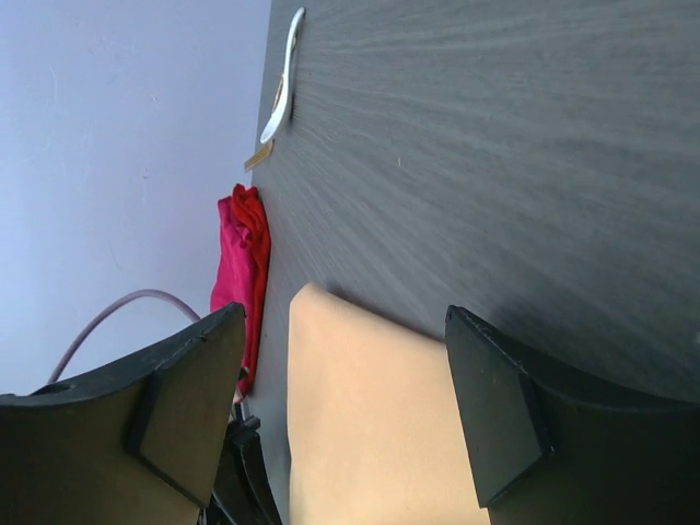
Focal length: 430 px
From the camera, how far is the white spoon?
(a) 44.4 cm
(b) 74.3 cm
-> a
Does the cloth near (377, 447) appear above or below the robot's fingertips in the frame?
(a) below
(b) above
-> a
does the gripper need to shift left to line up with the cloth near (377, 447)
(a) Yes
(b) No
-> b
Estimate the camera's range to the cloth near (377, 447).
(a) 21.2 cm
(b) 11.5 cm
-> a
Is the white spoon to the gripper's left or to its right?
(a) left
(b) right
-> a
